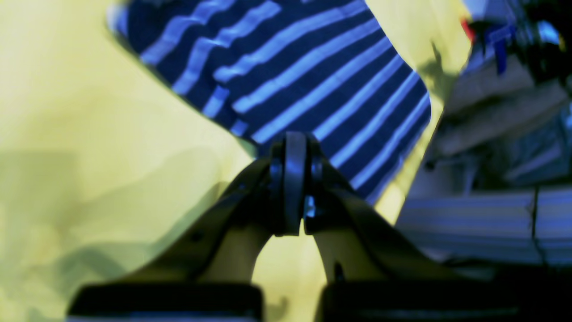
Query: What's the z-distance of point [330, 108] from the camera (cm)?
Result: about 26.6 centimeters
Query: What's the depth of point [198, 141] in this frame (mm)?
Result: about 191 millimeters
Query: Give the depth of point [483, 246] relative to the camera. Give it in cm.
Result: about 28.0 centimeters
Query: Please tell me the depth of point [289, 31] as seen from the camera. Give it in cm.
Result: about 24.8 centimeters
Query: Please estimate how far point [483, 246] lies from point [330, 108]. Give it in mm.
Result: about 239 millimeters
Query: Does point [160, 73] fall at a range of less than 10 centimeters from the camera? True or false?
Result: false
